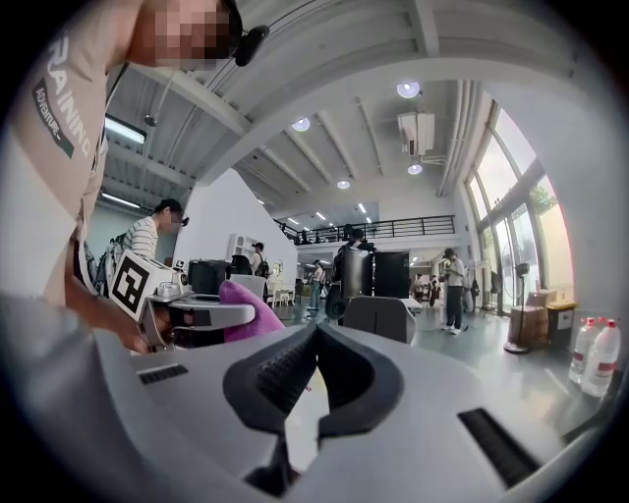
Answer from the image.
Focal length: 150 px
What's farther from the viewpoint: point x=252, y=297 or point x=232, y=150? Return JSON.

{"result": "point x=232, y=150"}

How far off is point x=232, y=150 from point x=413, y=228, in centimeters? Return JSON.

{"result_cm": 645}

How much is the distance from point x=264, y=176 to point x=252, y=297, in centimeters? Return JSON.

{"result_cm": 782}

